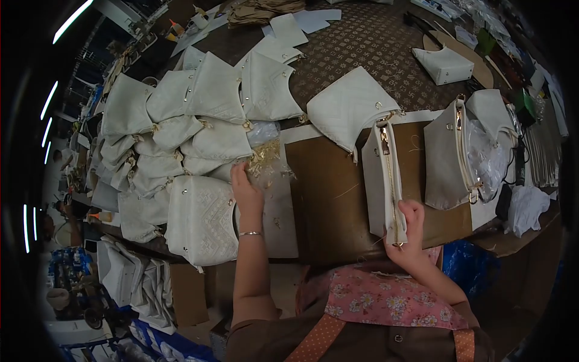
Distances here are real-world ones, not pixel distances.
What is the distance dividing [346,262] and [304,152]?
290 millimetres

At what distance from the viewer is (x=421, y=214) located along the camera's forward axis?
25.9 centimetres

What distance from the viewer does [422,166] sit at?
36.9 cm

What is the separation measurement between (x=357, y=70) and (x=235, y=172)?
1.337 ft

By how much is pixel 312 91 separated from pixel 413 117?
0.994 ft

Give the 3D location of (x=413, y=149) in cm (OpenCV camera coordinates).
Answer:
(30.3, -8.6, 38.5)

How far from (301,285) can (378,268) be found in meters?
0.213

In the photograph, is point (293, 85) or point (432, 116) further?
point (293, 85)

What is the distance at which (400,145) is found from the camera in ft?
1.321

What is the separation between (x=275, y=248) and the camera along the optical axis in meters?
0.441

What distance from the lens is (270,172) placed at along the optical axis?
48.0 cm

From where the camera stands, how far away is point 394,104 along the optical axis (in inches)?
15.32

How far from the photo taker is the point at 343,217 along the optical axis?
404 millimetres

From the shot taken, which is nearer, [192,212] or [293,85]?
[192,212]

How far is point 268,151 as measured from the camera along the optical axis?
488 millimetres

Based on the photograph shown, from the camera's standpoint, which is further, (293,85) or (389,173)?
(293,85)

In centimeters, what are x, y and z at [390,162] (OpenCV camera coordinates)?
(16.9, -3.8, 28.4)

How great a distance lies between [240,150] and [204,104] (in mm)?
153

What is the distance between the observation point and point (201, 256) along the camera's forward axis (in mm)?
346

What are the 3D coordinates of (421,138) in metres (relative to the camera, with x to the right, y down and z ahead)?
(0.328, -0.116, 0.373)

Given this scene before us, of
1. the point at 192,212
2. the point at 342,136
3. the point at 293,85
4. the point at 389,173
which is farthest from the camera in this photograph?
the point at 293,85

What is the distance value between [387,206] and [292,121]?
1.152ft

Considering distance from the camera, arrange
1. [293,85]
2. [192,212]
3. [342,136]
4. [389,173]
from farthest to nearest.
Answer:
[293,85] → [342,136] → [192,212] → [389,173]
